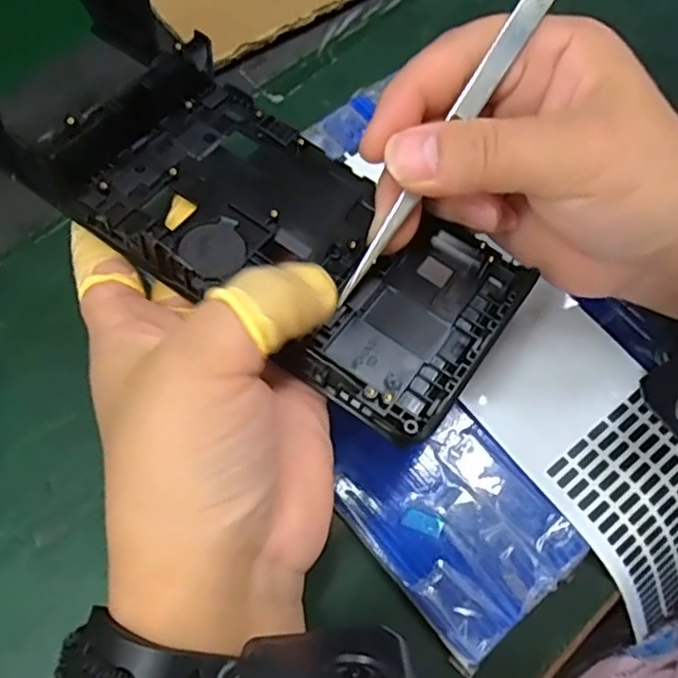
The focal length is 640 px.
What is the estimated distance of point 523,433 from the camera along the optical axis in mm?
243

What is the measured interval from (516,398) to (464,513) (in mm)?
49

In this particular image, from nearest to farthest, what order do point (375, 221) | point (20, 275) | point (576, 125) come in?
point (576, 125)
point (375, 221)
point (20, 275)

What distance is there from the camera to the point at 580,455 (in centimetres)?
23.9

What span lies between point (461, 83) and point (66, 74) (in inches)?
8.68

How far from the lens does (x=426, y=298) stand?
0.697ft

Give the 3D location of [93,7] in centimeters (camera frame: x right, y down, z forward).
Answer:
(-9.4, -12.7, 25.3)

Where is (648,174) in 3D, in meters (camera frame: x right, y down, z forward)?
(0.084, -0.044, 0.174)

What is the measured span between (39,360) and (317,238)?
0.132 m

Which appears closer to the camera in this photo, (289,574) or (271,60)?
(289,574)

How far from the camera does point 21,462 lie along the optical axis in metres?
0.248

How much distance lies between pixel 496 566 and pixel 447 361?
0.080 meters

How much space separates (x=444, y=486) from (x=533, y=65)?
0.143m

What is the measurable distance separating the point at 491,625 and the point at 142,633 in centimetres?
12.6

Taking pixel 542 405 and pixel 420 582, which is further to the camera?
pixel 542 405

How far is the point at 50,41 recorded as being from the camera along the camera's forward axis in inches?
12.41

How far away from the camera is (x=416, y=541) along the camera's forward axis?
22.9cm

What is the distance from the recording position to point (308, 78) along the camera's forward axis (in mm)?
327

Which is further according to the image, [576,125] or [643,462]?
[643,462]

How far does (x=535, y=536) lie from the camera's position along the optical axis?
229mm

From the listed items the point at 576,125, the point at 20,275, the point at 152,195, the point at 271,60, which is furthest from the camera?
the point at 271,60

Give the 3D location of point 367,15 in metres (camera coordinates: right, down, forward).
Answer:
(0.016, -0.171, 0.347)

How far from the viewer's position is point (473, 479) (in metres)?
0.237
